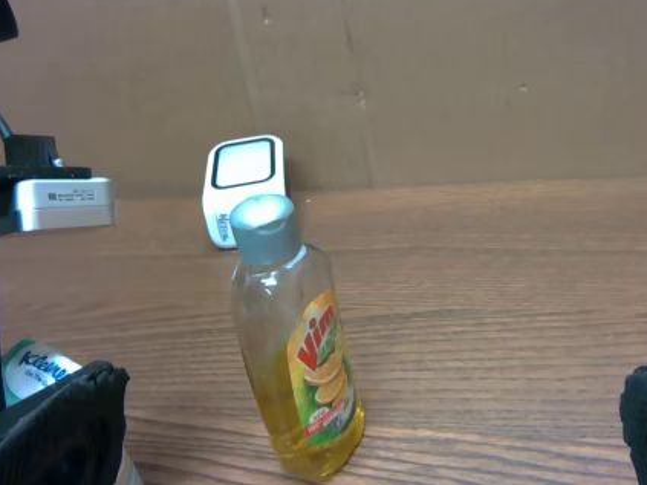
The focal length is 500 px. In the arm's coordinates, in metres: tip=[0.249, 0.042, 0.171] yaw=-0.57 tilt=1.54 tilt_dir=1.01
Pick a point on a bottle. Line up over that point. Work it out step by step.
Bottle: at (283, 300)
Spot straight below the gripper: below the image
Offset right in the image ≈ -0.059 m
Offset up in the image ≈ 0.125 m
Image right, in the arm's axes = (cos(yaw), sin(yaw)) = (cos(-0.57), sin(-0.57)) = (0.842, -0.540)
Image up, in the arm's axes = (-sin(yaw), cos(yaw)) = (0.540, 0.842)
Move = offset right × image right + offset up × image up = -0.059 × (0.842, -0.540) + 0.125 × (0.540, 0.842) = (0.018, 0.137) m
New position = tip + move = (0.249, 0.042) + (0.018, 0.137) = (0.267, 0.179) m
Distance to move = √(0.018² + 0.137²) = 0.138 m
Lined up before the move (within 0.02 m)? 0.138 ≥ 0.02, so no
